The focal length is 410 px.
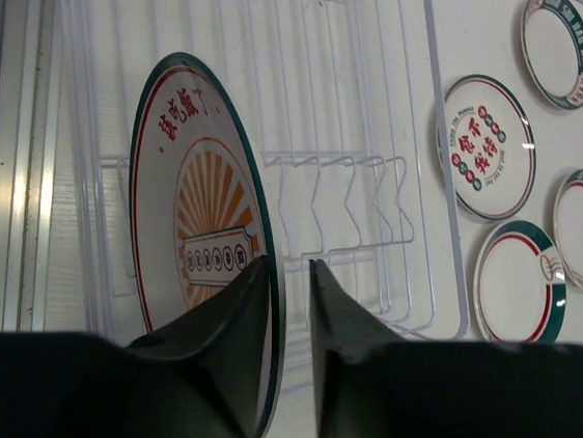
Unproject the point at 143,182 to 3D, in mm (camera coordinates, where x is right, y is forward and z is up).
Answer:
(-84, 234, 21)

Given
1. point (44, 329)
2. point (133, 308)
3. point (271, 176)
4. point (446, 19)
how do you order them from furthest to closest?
point (446, 19)
point (271, 176)
point (133, 308)
point (44, 329)

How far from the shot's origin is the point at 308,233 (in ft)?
1.404

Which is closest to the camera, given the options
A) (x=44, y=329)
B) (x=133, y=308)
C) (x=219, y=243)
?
(x=219, y=243)

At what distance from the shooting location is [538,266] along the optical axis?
59.1 centimetres

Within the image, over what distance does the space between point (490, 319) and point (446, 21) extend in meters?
0.415

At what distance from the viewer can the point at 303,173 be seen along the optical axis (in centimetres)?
43.1

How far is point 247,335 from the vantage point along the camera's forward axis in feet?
0.374

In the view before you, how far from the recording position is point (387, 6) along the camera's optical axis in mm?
505

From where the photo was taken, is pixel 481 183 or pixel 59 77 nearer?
pixel 59 77

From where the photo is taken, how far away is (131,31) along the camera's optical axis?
0.364 m

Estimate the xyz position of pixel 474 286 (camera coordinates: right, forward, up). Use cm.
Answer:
(24.3, 53.0, -9.0)

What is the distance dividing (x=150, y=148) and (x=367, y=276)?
1.001ft

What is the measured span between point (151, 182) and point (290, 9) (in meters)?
0.308

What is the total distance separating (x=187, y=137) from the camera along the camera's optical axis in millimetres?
187

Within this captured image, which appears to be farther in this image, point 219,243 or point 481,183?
point 481,183

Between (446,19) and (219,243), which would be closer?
(219,243)

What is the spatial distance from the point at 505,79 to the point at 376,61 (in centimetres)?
24.8

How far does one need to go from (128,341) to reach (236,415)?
0.160 ft

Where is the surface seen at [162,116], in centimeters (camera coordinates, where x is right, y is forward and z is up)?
(-6.4, 20.2, 5.0)

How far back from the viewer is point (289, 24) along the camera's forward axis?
0.439 m

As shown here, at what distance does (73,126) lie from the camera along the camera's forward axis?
13.33 inches

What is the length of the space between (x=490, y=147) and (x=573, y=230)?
22.1 centimetres
